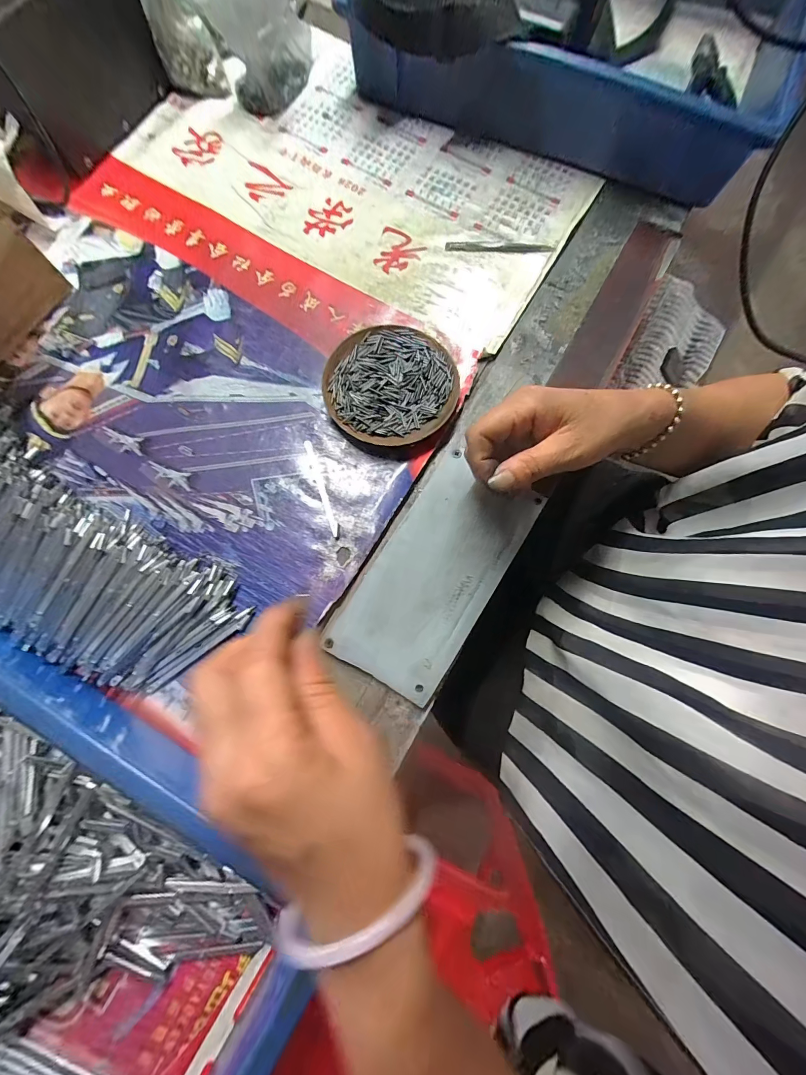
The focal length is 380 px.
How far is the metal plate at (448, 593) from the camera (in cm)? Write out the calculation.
Endpoints: (460, 447), (335, 657)
Real size ≈ 20.0 cm
Size in the image = √((460 − 335)² + (657 − 447)²) = 244 px
Depth = focal length × real size ÷ size in the image = 380 × 20.0 ÷ 244 = 31.1 cm
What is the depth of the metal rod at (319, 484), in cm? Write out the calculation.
Endpoints: (306, 440), (337, 539)
Real size ≈ 8.9 cm
Size in the image = √((337 − 306)² + (539 − 440)²) = 104 px
Depth = focal length × real size ÷ size in the image = 380 × 8.9 ÷ 104 = 32.5 cm
